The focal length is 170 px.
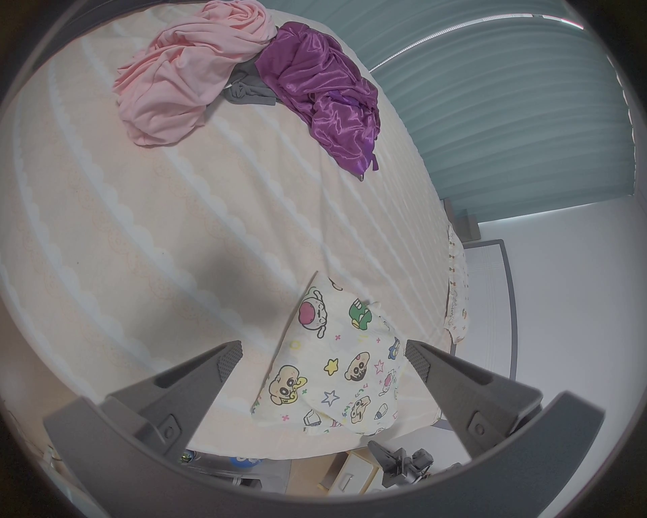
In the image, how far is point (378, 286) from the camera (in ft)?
1.143

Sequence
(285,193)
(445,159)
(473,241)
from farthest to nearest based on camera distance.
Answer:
(473,241) → (445,159) → (285,193)

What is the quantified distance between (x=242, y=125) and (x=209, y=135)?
51mm

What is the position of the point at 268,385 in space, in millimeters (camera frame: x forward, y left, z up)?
(159, 59, -137)

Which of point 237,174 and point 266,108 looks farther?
point 266,108

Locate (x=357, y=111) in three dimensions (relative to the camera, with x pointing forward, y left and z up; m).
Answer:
(0.259, -0.064, 0.272)

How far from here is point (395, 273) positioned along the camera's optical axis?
0.406 meters

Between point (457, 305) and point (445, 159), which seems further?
point (445, 159)

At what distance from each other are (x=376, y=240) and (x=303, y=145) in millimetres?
236

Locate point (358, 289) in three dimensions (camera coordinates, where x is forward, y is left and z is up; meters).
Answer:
(0.302, -0.063, -0.054)

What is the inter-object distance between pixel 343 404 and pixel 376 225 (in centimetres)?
34.0

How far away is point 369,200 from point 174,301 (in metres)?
0.381

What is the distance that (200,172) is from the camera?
15.2 centimetres

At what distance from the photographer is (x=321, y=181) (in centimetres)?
27.4

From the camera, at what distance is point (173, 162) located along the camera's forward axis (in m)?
0.131

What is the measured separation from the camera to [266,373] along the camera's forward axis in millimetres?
171

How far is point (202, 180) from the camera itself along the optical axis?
15.3cm

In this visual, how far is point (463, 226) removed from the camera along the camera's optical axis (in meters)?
1.376

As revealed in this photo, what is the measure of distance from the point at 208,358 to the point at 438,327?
0.882 m

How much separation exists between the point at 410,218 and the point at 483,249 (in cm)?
125.7

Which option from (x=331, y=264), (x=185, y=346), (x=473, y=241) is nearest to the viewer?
(x=185, y=346)

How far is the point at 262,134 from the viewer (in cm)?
20.7
